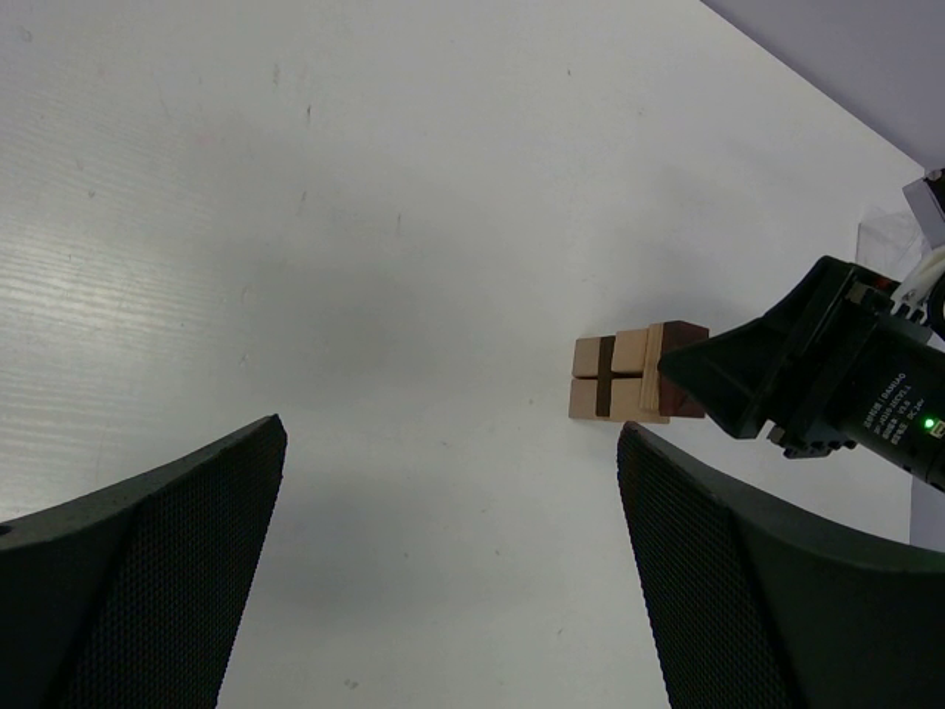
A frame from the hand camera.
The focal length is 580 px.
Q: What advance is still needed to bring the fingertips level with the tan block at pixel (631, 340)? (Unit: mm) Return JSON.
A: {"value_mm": 188}
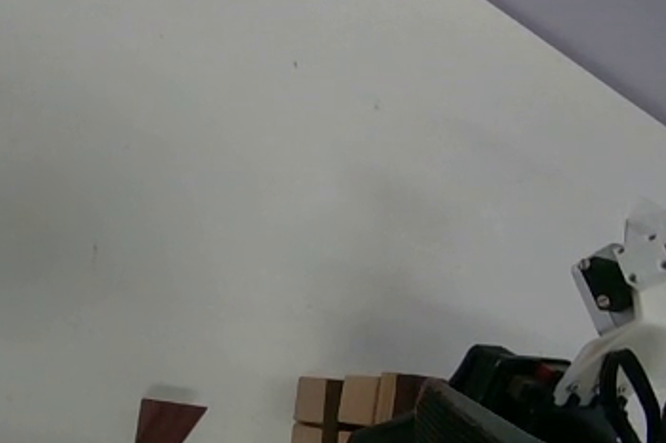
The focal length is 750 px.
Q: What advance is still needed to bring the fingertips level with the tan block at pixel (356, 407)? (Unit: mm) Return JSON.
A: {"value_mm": 158}
